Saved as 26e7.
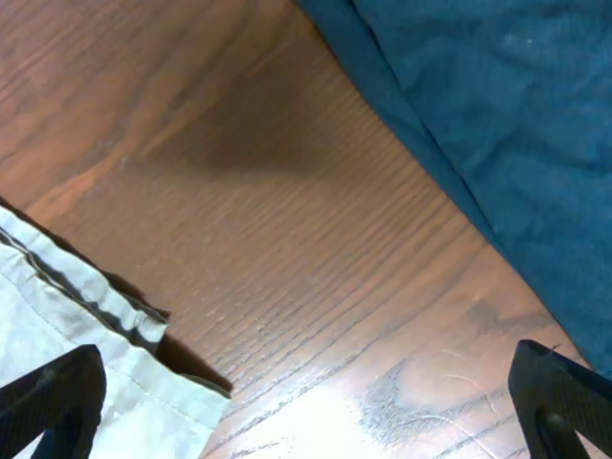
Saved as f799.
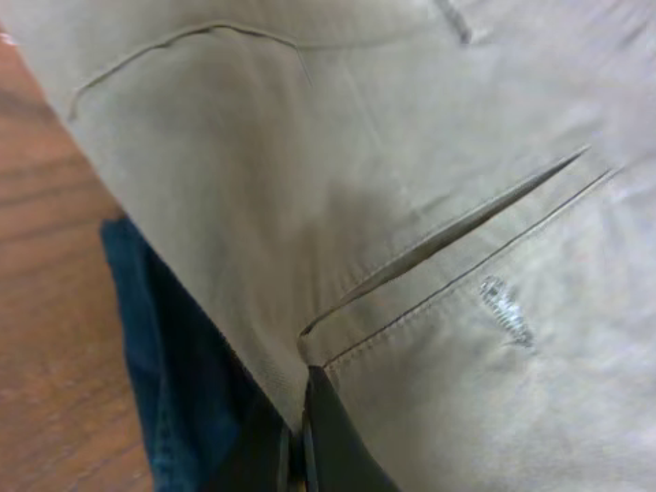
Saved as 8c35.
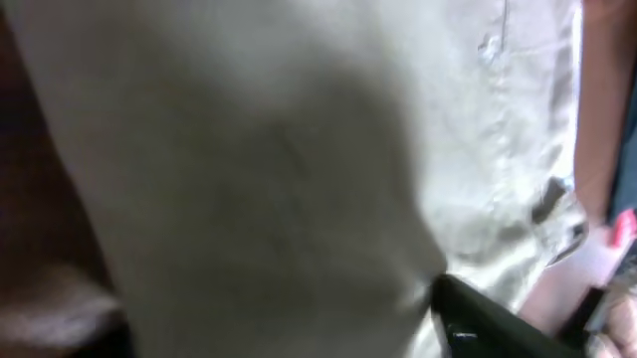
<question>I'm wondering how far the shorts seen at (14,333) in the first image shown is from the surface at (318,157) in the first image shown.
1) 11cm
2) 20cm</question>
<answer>2</answer>
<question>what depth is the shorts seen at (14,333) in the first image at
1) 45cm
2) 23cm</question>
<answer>2</answer>
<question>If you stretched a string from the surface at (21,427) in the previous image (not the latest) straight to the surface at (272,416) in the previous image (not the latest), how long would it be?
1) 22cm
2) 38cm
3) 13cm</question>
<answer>3</answer>
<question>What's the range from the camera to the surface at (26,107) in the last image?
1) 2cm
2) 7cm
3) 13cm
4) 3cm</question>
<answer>2</answer>
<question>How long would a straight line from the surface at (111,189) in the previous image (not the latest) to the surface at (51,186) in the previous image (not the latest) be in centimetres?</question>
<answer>3cm.</answer>
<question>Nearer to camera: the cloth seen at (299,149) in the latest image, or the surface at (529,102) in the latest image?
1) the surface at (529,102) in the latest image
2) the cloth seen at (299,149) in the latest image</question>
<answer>2</answer>
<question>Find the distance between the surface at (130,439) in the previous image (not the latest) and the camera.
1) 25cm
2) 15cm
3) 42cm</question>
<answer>2</answer>
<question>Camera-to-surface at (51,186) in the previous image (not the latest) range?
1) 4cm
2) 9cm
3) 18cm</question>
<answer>3</answer>
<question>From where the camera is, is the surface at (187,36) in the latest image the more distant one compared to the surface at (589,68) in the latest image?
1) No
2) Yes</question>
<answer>1</answer>
